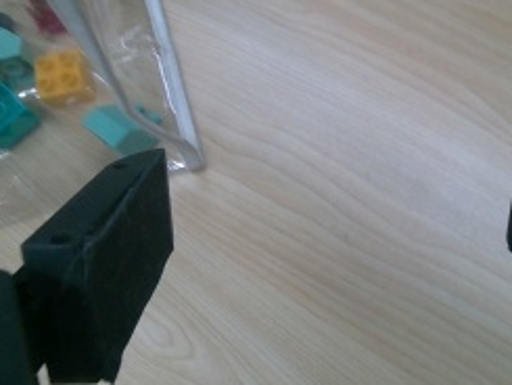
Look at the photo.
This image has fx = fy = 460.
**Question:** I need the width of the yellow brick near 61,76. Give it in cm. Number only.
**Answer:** 3.3

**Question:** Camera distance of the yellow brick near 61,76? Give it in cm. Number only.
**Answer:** 31.1

